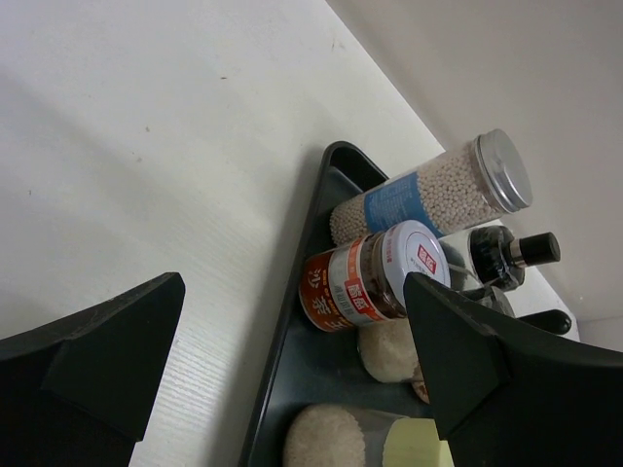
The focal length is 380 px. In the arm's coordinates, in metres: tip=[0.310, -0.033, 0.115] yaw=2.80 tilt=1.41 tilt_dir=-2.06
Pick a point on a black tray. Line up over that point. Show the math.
Black tray: at (314, 367)
Spot straight below the gripper: (172, 327)
Error right in the image: about 0.112 m
Error up in the image: about -0.011 m
Image right, in the arm's axes = (cos(yaw), sin(yaw)) = (cos(2.80), sin(2.80)) = (-0.942, 0.335)
Image up, in the arm's axes = (-sin(yaw), cos(yaw)) = (-0.335, -0.942)
Move = error right * image right + error up * image up = 0.112 * (-0.942, 0.335) + (-0.011) * (-0.335, -0.942) = (-0.102, 0.048) m
Target = tip + move = (0.310, -0.033) + (-0.102, 0.048) = (0.208, 0.015) m
Distance to move = sqrt((-0.102)^2 + 0.048^2) = 0.113 m
Already lined up (within 0.02 m)? 0.113 >= 0.02, so no
